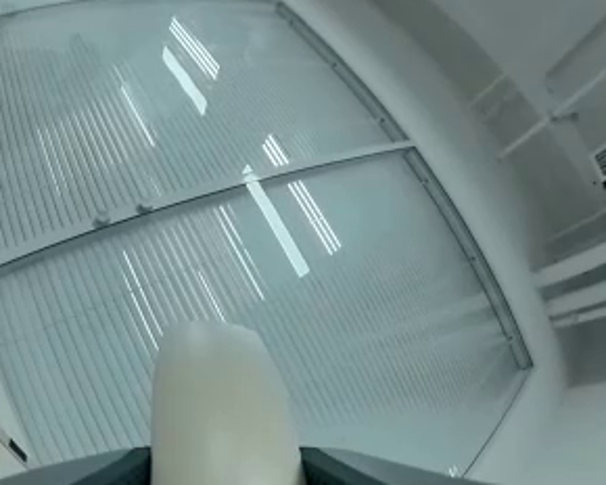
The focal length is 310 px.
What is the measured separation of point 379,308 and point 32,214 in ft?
3.149

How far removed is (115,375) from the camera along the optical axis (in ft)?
1.718

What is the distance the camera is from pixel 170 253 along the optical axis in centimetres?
70.0

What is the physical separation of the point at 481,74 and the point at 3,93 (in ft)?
8.636

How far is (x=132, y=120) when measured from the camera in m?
0.818

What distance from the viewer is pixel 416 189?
133.8cm

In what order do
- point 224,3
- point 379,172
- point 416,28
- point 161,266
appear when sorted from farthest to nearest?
point 416,28
point 224,3
point 379,172
point 161,266

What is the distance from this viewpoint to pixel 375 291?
3.153 feet

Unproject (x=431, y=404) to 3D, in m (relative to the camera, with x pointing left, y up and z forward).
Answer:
(-0.411, -0.474, 0.886)

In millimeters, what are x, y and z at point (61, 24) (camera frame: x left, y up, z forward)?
(839, 878, 876)

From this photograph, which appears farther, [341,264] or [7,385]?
[341,264]

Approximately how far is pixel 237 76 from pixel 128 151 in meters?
0.571

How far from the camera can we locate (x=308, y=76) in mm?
1359

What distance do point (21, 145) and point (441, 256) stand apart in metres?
1.424

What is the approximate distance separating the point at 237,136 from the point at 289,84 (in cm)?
44.7

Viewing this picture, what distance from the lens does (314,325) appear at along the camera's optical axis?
31.67 inches

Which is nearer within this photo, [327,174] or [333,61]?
[327,174]

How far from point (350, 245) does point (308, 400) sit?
48.1 centimetres

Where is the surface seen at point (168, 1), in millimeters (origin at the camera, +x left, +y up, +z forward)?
(545, 1135, 1213)

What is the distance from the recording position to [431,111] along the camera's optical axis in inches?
68.40

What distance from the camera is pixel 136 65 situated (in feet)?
3.049

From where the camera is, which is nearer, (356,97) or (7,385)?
(7,385)

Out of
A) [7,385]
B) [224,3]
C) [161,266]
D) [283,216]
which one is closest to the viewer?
[7,385]
